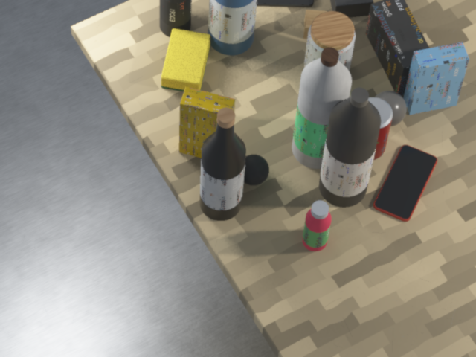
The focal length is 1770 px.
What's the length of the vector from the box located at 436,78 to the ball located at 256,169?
Straight line: 0.37 m.
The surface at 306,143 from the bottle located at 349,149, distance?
approx 0.17 m
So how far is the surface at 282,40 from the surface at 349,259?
approx 0.48 m
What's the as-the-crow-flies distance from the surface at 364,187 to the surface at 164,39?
Somewhere around 0.50 m.
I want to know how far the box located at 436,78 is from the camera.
3.20 m from the camera.
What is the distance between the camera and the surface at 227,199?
Roughly 3.11 m from the viewpoint.
